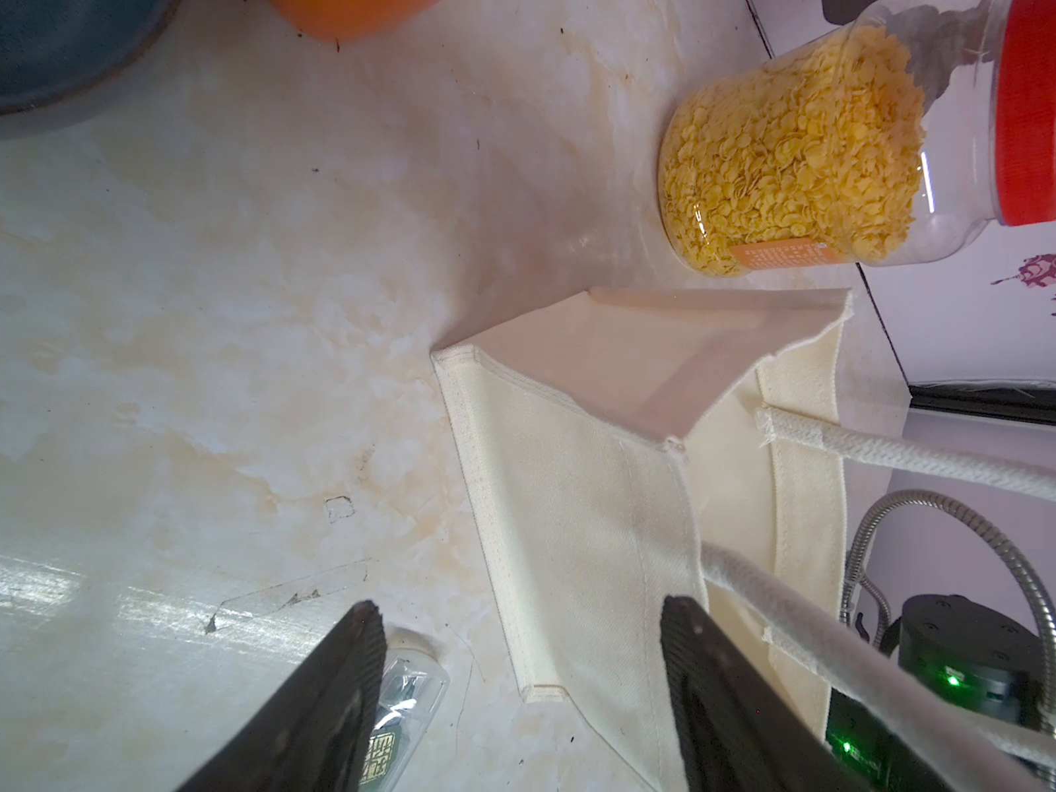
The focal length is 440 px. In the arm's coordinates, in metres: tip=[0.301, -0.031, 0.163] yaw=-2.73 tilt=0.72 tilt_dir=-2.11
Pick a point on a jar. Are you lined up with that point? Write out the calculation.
Jar: pixel (915, 130)
Spot straight below the gripper: (337, 473)
Gap right in the picture: about 0.249 m
Gap up in the picture: about 0.160 m
Picture right, in the arm's axes = (cos(yaw), sin(yaw)) = (cos(-2.73), sin(-2.73)) = (-0.916, -0.400)
Picture up, in the arm's axes = (-sin(yaw), cos(yaw)) = (0.400, -0.916)
Move = gap right * picture right + gap up * picture up = 0.249 * (-0.916, -0.400) + 0.160 * (0.400, -0.916) = (-0.164, -0.246) m
Goal = tip + move = (0.301, -0.031) + (-0.164, -0.246) = (0.137, -0.277) m
Distance to move = sqrt((-0.164)^2 + (-0.246)^2) = 0.296 m
Lined up (within 0.02 m)? 0.296 >= 0.02, so no
